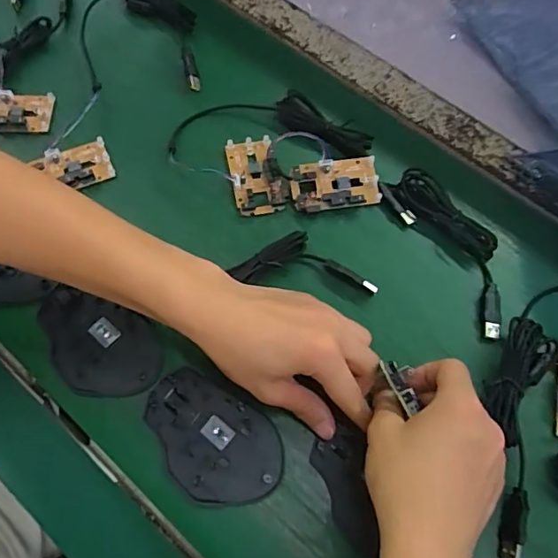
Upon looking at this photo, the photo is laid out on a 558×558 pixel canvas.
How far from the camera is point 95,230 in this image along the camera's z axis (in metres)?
0.311

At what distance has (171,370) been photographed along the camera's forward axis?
386 millimetres

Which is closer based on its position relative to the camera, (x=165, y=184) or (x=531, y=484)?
(x=531, y=484)

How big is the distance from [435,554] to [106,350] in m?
0.264

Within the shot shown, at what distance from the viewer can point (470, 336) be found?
420mm

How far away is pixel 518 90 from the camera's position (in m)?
0.514

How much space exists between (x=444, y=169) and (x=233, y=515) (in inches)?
14.01

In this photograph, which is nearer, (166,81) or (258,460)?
(258,460)

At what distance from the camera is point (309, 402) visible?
35.7 centimetres

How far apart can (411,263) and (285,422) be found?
181 mm

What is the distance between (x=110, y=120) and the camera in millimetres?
493

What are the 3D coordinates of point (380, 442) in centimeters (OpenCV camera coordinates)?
(6.2, 10.1, 31.1)

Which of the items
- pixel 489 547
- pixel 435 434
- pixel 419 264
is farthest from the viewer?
pixel 419 264

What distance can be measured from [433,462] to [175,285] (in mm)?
187

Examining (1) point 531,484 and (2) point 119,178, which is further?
(2) point 119,178

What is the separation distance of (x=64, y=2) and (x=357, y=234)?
0.406m

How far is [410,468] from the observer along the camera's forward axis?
29.0 centimetres

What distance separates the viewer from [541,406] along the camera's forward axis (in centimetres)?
39.7

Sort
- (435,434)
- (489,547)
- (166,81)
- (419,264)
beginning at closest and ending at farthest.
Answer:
(435,434), (489,547), (419,264), (166,81)

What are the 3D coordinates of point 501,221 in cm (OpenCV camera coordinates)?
(20.7, -5.4, 46.7)

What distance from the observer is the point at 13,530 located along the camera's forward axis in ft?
1.383

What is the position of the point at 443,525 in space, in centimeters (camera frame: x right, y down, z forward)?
(8.9, 13.3, 27.5)

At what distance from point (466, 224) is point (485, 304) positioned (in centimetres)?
7.2
